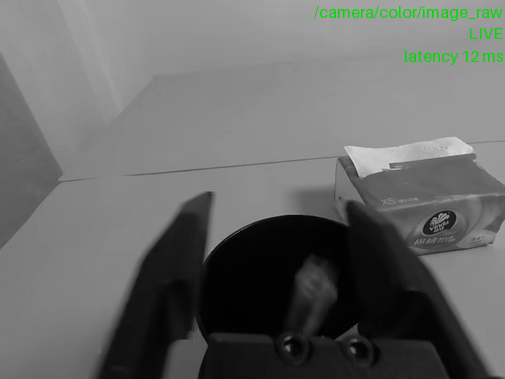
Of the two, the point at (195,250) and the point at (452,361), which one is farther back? the point at (195,250)
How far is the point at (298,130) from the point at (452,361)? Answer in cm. 46.5 centimeters
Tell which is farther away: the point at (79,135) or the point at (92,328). the point at (79,135)
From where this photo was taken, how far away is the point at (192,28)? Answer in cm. 91.3 centimeters
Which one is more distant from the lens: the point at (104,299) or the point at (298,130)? the point at (298,130)
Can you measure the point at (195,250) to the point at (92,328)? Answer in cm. 22.0 centimeters
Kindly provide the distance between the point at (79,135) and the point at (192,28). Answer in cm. 55.4 centimeters
